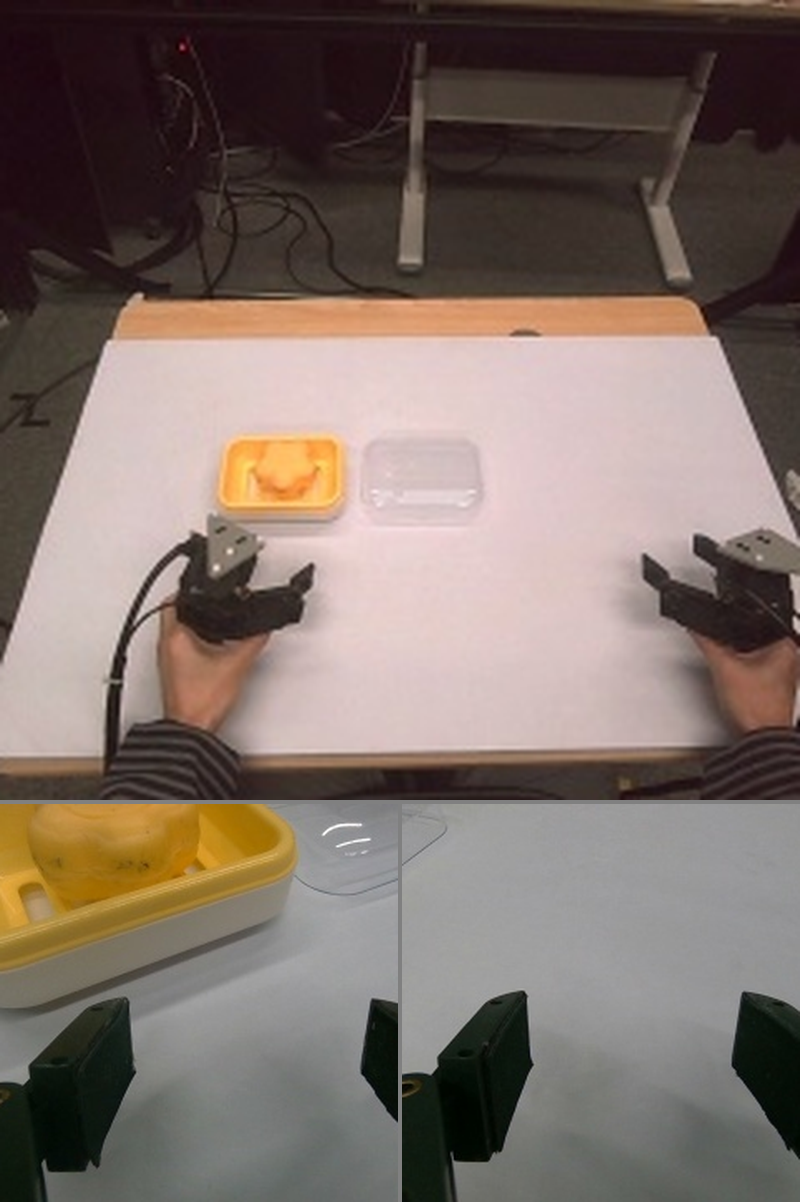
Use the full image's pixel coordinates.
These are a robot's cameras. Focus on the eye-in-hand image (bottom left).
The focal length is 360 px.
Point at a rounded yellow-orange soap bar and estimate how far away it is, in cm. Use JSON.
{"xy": [112, 843], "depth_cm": 11.8}
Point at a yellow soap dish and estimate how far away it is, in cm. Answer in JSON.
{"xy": [112, 929], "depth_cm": 11.1}
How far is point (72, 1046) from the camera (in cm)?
7.1
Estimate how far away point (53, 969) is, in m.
0.111
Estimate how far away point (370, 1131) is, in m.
0.107
